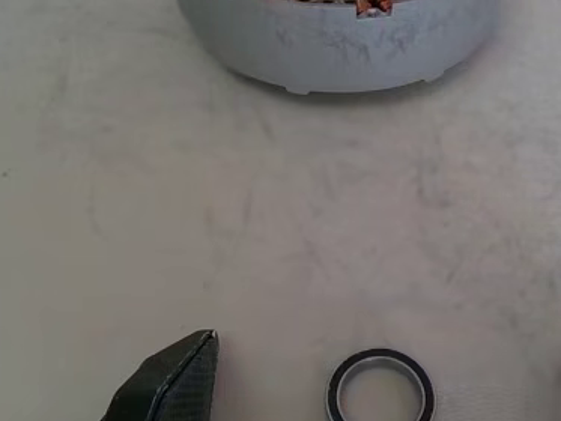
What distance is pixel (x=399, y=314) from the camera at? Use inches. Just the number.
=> 4.4
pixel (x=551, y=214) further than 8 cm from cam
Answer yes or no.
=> yes
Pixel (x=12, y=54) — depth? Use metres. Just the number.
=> 0.170
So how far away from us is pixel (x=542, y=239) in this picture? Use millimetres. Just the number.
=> 122
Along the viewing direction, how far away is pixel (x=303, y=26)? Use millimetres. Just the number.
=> 134
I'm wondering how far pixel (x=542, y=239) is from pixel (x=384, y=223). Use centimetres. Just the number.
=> 3.4
